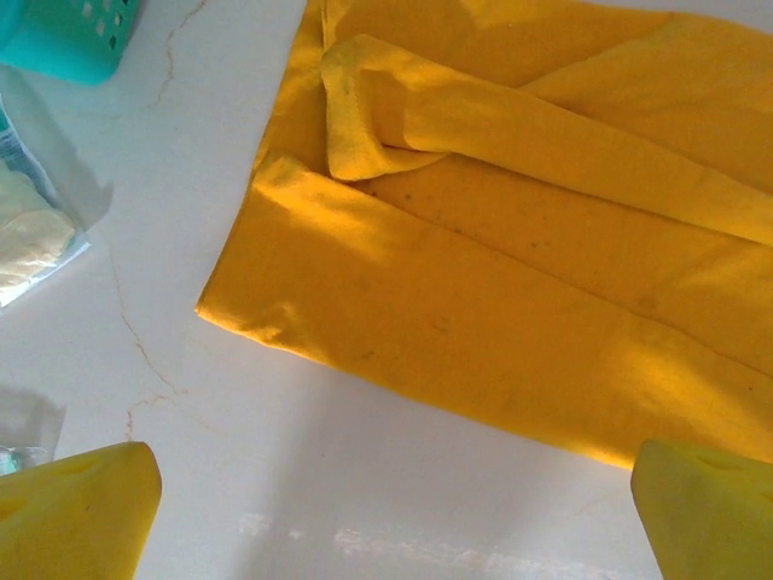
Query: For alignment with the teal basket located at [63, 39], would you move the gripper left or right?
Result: Left for the teal basket located at [63, 39].
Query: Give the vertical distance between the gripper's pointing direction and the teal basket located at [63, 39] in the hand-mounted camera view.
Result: About 0.080 metres up.
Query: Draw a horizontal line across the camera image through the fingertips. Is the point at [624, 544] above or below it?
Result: The point at [624, 544] appears below the fingertips in the camera image.
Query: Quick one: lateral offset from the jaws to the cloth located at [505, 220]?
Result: It comes to 0.056 metres right.
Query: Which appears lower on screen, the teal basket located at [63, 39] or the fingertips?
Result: The fingertips are lower in the photo.
